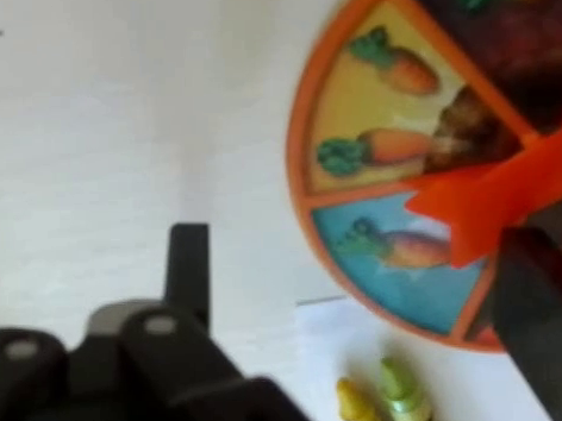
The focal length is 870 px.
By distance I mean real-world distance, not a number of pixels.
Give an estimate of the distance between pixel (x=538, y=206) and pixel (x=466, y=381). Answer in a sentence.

In the real scene, pixel (x=538, y=206) and pixel (x=466, y=381) are separated by 2.0in, point to point.

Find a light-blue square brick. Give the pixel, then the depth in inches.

No light-blue square brick in view, so I can't say.

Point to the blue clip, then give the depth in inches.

I can't answer that: there isn't a blue clip in the photo.

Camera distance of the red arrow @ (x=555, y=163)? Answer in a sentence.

The red arrow @ (x=555, y=163) appears at a camera distance of 6.6in.

